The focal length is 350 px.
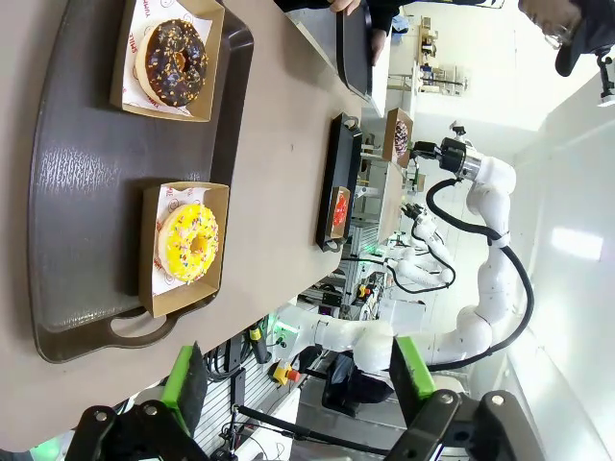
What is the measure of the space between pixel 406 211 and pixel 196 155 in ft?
9.168

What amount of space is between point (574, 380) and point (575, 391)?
9.6cm

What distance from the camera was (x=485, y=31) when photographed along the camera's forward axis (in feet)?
12.554

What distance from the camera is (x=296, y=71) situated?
0.642 metres

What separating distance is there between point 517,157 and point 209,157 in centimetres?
489.7

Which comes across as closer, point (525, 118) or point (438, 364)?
point (438, 364)

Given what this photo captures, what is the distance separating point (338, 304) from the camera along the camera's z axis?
2753 mm

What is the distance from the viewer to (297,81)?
658mm

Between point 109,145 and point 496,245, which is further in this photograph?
point 496,245

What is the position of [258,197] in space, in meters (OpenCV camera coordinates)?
(-0.084, -0.065, 0.601)

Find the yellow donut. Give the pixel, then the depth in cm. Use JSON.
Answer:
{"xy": [188, 242], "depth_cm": 37.9}

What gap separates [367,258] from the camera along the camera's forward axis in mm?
2731

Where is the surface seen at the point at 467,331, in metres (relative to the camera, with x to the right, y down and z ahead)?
(0.450, 0.273, 0.880)

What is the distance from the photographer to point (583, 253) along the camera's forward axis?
238.4cm

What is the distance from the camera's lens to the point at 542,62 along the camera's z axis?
345.1cm

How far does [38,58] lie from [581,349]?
129.82 inches

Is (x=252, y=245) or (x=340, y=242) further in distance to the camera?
(x=340, y=242)

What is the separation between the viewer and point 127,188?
0.321m
